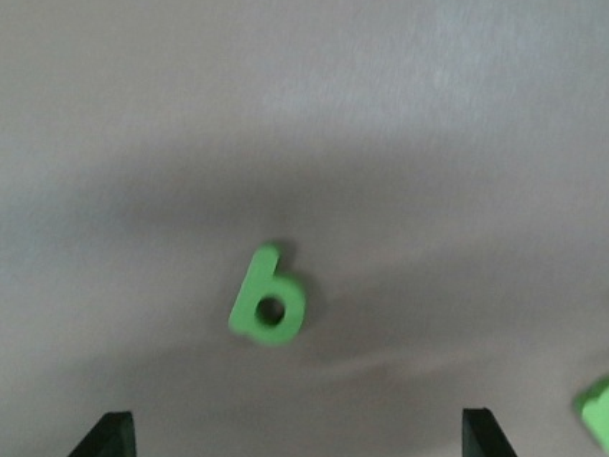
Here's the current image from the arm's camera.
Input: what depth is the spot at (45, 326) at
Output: roughly 20.7cm
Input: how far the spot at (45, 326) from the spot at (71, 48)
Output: roughly 9.9cm
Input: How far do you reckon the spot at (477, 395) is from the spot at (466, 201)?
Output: roughly 7.0cm
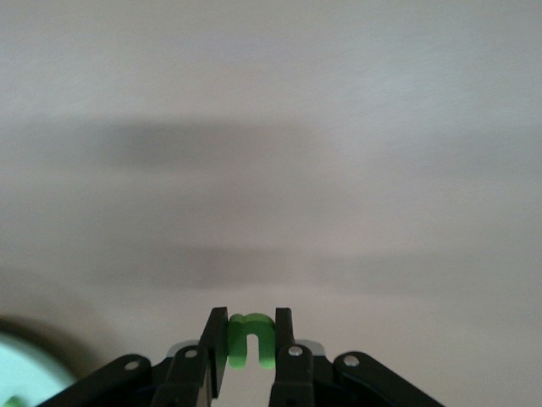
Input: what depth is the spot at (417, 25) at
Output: roughly 20.1cm
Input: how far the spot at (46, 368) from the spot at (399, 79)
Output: roughly 34.0cm
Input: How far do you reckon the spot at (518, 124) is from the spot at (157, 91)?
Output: roughly 23.8cm
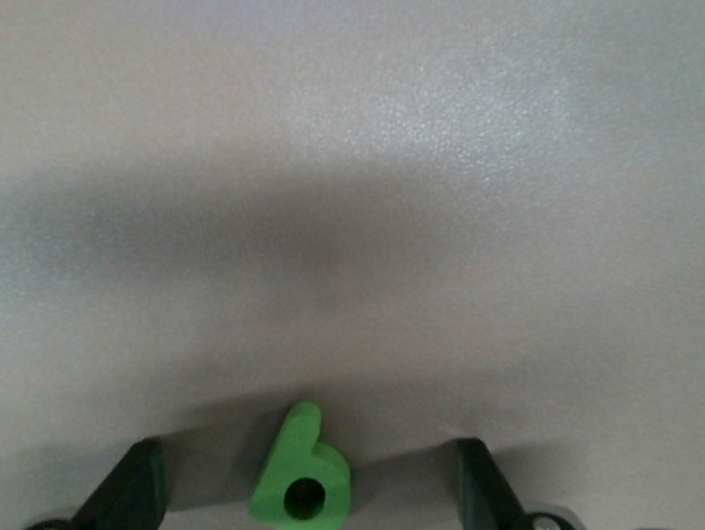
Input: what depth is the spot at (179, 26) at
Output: roughly 12.9cm
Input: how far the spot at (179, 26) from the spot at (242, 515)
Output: roughly 12.6cm
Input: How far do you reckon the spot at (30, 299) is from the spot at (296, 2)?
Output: roughly 10.0cm
